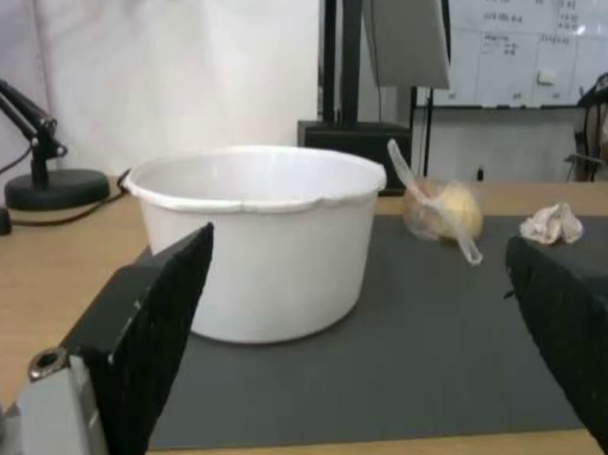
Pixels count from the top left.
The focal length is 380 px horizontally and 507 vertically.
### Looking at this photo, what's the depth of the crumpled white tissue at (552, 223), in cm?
49 centimeters

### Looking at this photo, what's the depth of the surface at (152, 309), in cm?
9 centimeters

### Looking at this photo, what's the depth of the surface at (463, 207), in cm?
48 centimeters

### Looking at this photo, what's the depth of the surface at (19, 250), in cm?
47 centimeters

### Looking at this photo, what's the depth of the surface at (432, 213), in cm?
49 centimeters

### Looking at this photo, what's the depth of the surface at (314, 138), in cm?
66 centimeters

